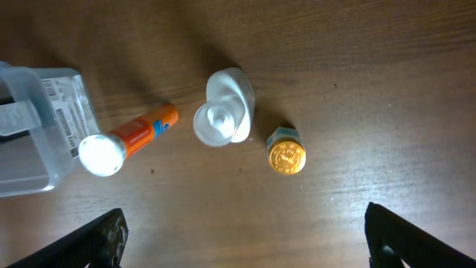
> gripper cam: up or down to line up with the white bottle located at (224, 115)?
up
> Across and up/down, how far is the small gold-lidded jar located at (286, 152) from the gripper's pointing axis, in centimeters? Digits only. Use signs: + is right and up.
[5.2, -5.2]
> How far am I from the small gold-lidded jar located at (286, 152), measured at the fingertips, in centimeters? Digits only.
16.8
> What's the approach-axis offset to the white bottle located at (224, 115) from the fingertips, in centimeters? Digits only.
7.4
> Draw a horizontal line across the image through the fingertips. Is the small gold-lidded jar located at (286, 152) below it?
no
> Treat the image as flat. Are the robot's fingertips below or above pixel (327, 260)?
above
